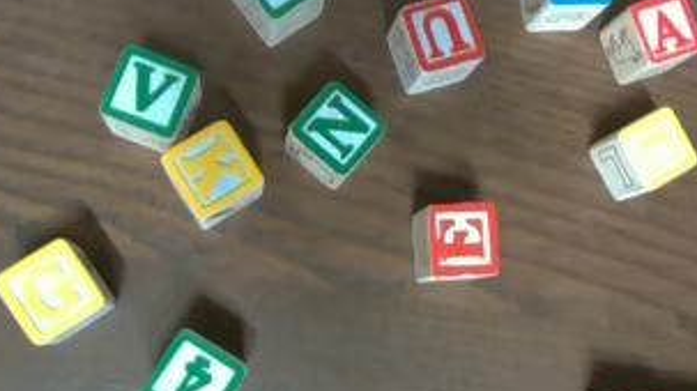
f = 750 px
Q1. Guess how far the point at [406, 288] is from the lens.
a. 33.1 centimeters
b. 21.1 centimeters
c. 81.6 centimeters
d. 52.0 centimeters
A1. a

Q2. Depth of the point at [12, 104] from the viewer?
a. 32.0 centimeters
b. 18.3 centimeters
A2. a

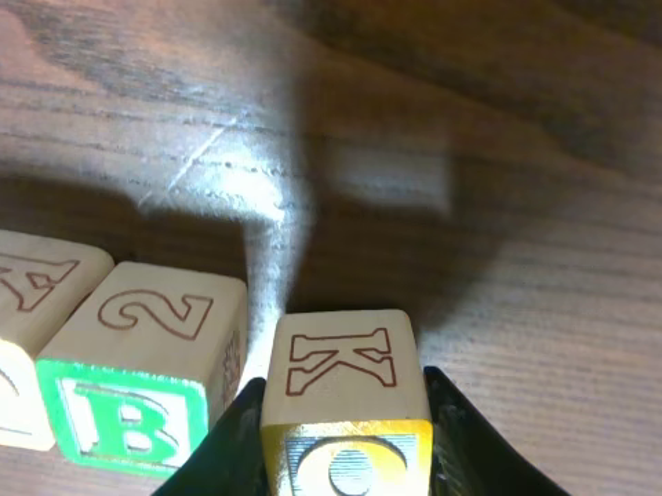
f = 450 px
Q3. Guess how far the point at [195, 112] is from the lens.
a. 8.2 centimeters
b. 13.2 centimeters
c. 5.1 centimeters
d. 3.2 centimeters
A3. a

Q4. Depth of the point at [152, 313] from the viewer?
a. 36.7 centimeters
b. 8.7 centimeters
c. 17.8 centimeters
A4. b

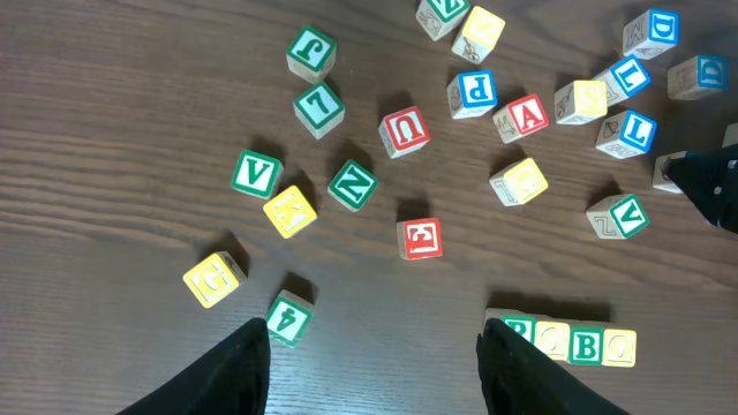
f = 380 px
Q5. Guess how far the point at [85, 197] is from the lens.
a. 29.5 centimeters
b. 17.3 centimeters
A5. a

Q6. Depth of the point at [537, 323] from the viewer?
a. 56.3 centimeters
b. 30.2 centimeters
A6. b

